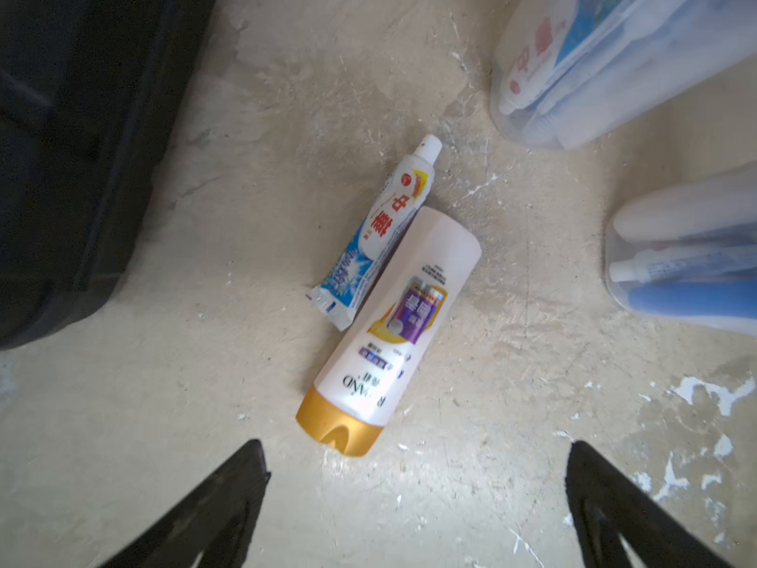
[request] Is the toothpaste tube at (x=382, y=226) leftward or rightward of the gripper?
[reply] I'm going with left.
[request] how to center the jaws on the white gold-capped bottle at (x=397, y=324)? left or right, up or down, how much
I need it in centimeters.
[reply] Correction is 0.9 cm left and 0.1 cm up.
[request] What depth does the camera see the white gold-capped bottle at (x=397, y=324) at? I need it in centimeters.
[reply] Somewhere near 15.4 cm.
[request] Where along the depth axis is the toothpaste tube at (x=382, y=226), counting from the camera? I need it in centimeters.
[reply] I'd say 15.7 cm.
